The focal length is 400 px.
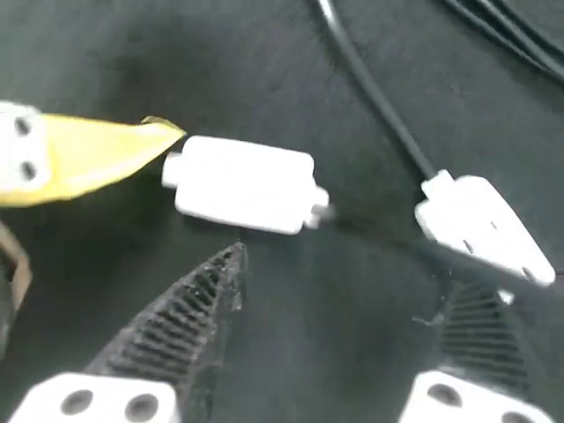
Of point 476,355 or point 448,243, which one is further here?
point 448,243

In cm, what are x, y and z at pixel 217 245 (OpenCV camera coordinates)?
(-3.1, 1.4, 16.7)

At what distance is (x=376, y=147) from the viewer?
16.2cm

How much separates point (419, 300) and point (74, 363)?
15.2cm

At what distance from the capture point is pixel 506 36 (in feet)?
0.517

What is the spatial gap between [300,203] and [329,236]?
0.025m

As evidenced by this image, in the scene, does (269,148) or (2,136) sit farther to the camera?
(269,148)

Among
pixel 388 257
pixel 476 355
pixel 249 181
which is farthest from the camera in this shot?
pixel 388 257

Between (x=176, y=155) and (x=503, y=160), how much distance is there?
13.3cm

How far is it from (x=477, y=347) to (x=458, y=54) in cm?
11.7

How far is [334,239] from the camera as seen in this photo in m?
0.168

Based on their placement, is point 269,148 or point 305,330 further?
point 305,330

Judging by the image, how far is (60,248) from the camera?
0.541 feet

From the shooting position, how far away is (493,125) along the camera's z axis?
16.3 cm

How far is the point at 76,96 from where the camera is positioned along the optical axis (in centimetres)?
15.5

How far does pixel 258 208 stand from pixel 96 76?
81 millimetres

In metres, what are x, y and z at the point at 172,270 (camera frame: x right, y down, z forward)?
(-0.050, 0.025, 0.168)

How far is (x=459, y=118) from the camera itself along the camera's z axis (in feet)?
0.531

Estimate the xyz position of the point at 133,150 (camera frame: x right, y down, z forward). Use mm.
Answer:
(-56, -22, 141)

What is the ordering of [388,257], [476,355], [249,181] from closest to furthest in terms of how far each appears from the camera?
[476,355] → [249,181] → [388,257]

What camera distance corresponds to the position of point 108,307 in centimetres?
17.0

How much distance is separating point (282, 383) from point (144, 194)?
10.2 centimetres

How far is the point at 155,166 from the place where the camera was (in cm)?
16.1
